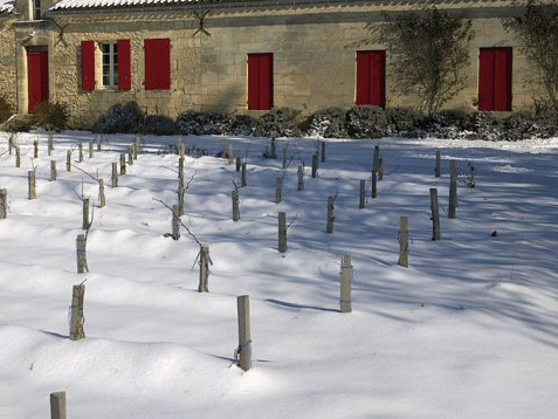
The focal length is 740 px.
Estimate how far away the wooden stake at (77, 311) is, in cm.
454.3
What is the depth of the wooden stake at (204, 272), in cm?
571.1
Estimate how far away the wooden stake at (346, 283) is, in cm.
511.3
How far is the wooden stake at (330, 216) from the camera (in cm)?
762.1
